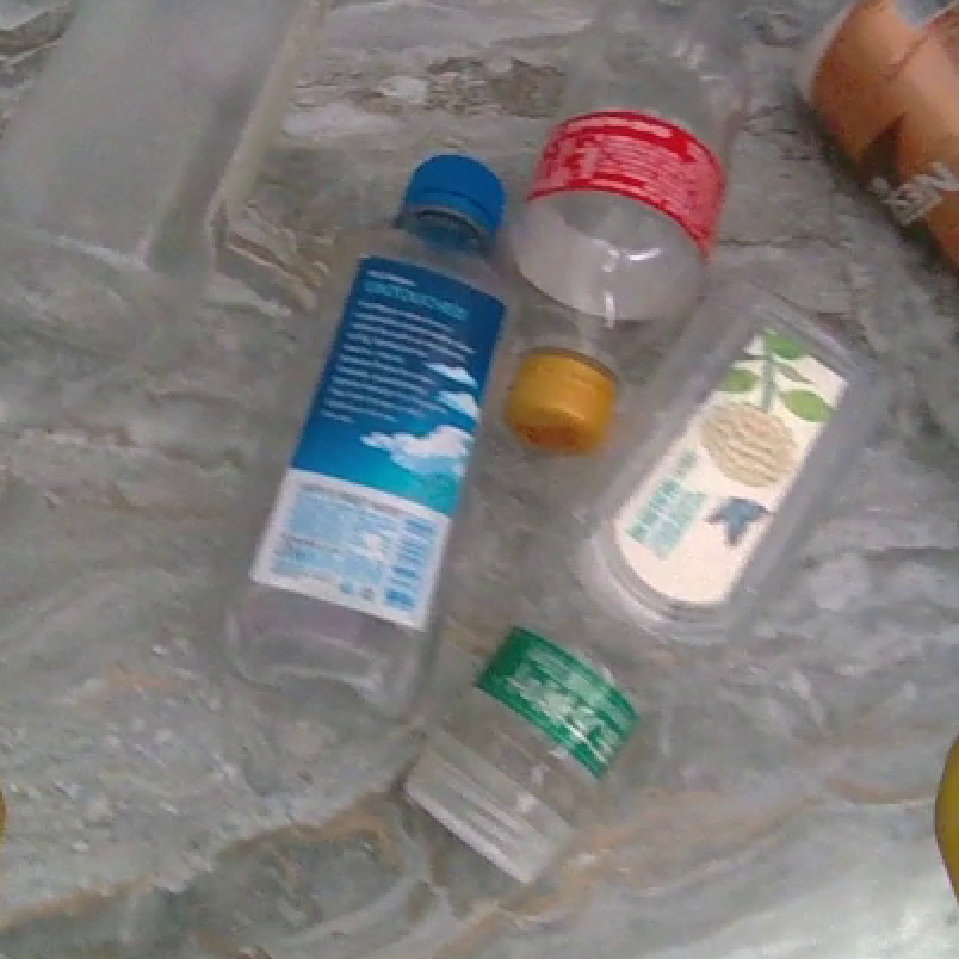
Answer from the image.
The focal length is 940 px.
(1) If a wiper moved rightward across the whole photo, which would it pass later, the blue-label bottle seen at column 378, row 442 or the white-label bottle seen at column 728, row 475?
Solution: the white-label bottle
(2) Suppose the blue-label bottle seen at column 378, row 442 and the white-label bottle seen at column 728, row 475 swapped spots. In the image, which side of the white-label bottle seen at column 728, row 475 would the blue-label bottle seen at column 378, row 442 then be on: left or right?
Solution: right
